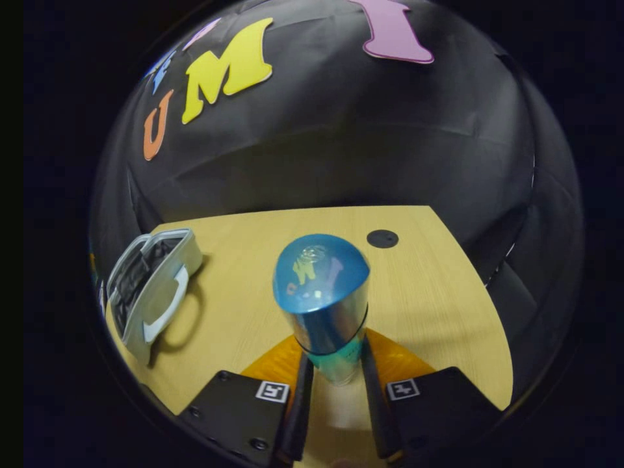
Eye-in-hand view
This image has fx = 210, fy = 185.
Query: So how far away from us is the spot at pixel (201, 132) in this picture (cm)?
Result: 52.0
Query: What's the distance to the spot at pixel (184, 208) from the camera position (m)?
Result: 0.685
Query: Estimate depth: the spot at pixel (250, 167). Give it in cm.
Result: 57.1
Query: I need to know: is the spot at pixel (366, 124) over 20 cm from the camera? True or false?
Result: true
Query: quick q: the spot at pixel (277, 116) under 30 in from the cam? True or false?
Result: true
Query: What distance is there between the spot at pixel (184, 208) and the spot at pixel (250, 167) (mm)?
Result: 332
